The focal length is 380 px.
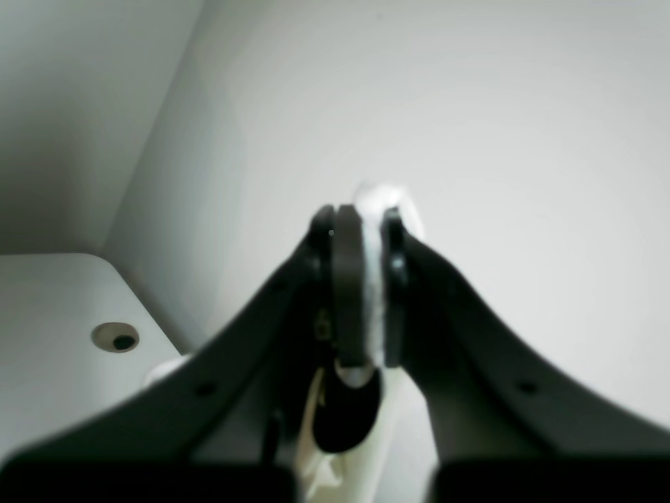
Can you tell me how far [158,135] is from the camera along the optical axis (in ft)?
2.821

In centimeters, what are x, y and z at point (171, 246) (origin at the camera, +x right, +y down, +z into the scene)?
(-34.3, -0.9, 84.2)

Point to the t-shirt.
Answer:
(377, 202)

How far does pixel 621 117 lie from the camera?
1.395ft

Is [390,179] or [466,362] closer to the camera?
[466,362]

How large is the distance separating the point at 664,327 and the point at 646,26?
0.349 metres

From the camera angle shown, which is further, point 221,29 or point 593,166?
point 221,29

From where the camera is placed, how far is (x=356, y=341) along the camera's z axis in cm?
9.9

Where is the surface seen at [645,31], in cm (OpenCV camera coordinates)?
(36.0, -25.6, 41.1)

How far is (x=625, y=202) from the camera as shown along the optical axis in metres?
0.426

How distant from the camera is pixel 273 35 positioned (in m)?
0.697

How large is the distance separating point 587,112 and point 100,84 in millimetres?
832

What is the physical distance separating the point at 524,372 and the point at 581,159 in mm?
496

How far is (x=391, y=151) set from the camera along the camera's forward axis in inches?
22.90

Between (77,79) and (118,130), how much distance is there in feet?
0.368

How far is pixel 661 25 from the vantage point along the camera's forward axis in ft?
1.320

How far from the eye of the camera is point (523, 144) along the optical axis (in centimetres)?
48.3

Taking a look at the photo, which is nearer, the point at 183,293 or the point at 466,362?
the point at 466,362
